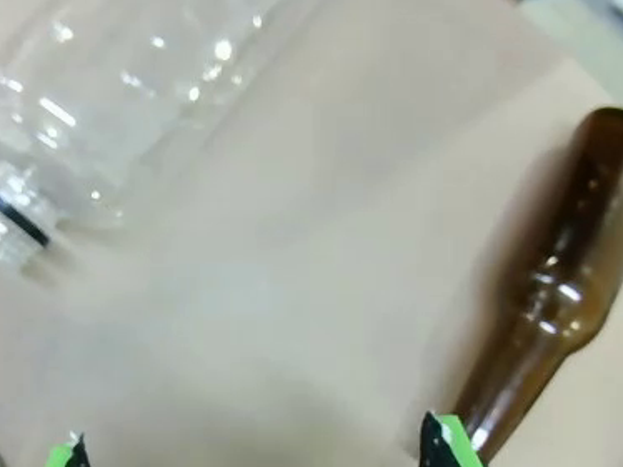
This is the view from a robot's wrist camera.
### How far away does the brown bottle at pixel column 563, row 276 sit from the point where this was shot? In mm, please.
About 247 mm.

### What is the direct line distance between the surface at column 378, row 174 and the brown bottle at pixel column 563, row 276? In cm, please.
It's about 9.5 cm.

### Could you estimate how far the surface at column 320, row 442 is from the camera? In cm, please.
The surface at column 320, row 442 sits about 24.7 cm away.

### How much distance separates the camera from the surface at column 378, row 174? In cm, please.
Estimated at 27.9 cm.

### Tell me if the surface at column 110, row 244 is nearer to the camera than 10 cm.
no

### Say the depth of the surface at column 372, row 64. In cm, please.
Roughly 29.0 cm from the viewpoint.

